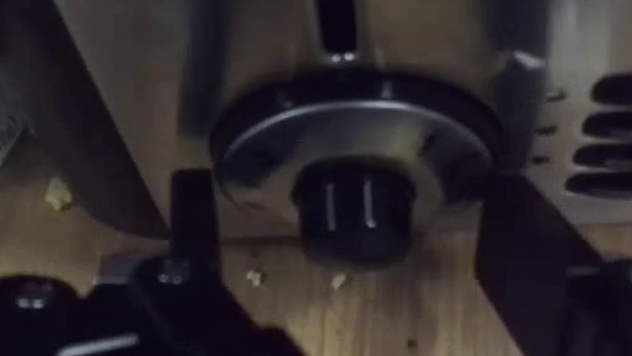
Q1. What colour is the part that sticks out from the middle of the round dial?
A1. The part sticking out from the middle of the dial is black.

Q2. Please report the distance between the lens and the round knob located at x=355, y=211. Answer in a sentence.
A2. The estimated depth of the round knob located at x=355, y=211 from the camera is 0.154 metres.

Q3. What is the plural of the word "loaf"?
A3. Loaves

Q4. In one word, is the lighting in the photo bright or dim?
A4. Dim

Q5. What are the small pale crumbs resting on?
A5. The small pale crumbs are on a wooden surface.

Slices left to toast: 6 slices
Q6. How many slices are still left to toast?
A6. There are 6 slices left to toast.

